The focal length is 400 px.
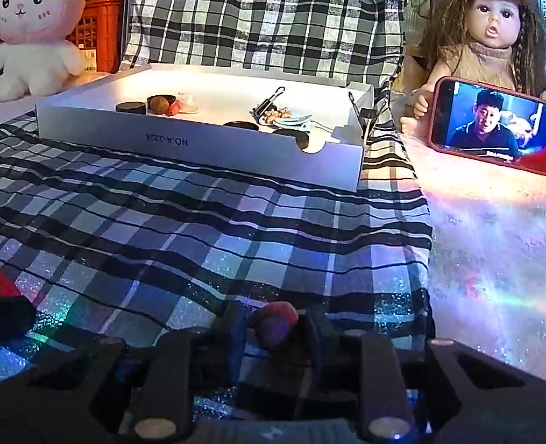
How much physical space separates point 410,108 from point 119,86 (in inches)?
13.90

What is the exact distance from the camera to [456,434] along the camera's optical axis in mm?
51

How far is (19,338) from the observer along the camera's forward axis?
145 millimetres

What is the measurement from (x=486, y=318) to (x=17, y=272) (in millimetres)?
243

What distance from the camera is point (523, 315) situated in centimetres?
18.0

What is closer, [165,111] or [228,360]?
[228,360]

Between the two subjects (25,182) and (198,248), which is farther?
(25,182)

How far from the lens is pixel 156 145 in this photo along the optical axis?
30.6 centimetres

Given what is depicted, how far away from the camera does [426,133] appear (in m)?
0.41

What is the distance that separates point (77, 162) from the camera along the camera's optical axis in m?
0.30

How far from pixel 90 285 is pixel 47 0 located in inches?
19.21

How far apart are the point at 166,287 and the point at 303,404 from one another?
0.279 ft

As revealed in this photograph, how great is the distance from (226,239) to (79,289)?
86 millimetres

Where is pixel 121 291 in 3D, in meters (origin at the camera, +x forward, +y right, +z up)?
(0.178, -0.071, -0.033)

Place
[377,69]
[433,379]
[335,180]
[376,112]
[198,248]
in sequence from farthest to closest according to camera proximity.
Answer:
[377,69] > [376,112] > [335,180] > [198,248] > [433,379]

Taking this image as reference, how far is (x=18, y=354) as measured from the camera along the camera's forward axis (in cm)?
13.9

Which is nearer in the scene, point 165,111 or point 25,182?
point 25,182

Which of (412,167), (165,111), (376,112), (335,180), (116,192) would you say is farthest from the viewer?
(165,111)

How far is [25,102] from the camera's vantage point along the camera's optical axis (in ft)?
1.54

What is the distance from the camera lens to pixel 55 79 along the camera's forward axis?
1.684 ft

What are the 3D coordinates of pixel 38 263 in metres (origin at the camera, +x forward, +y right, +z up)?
(0.187, -0.124, -0.023)

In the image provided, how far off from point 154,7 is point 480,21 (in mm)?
433

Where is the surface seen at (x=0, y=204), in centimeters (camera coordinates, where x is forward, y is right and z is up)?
(23.9, -19.4, 1.2)
